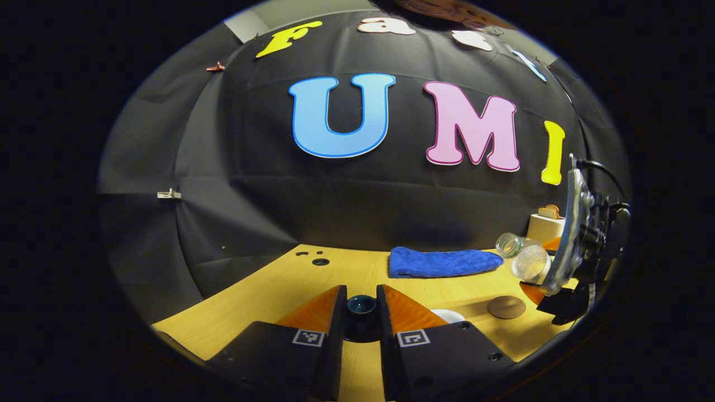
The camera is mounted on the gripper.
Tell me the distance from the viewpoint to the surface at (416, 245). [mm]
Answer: 585 millimeters
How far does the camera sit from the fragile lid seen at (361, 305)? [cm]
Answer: 12.1 centimeters
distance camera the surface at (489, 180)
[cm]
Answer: 46.0 centimeters
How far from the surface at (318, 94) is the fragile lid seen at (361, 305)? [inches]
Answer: 22.5 inches
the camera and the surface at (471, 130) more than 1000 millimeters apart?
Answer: no
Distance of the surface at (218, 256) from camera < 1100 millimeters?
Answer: yes
